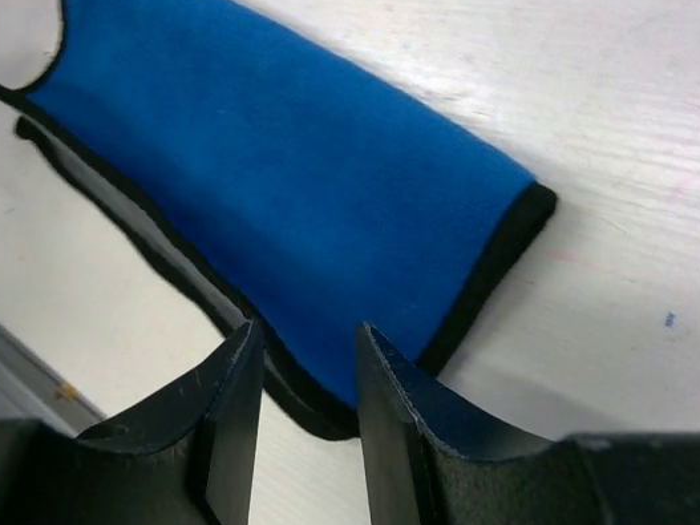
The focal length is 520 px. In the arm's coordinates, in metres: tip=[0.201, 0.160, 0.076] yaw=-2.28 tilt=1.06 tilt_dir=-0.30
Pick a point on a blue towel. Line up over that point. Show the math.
Blue towel: at (303, 197)
Where the gripper would land: (400, 325)
Gap right in the image ≈ -0.044 m
Gap up in the image ≈ 0.053 m
Image right, in the arm's axes = (cos(yaw), sin(yaw)) = (cos(-2.28), sin(-2.28)) = (-0.651, -0.759)
Image up, in the arm's axes = (-sin(yaw), cos(yaw)) = (0.759, -0.651)
Move = gap right × image right + gap up × image up = -0.044 × (-0.651, -0.759) + 0.053 × (0.759, -0.651) = (0.069, -0.001) m
New position = tip + move = (0.201, 0.160) + (0.069, -0.001) = (0.270, 0.159) m
Length of the move = √(0.069² + (-0.001)²) = 0.069 m
Lined up to begin with (within 0.02 m)? 0.069 ≥ 0.02, so no
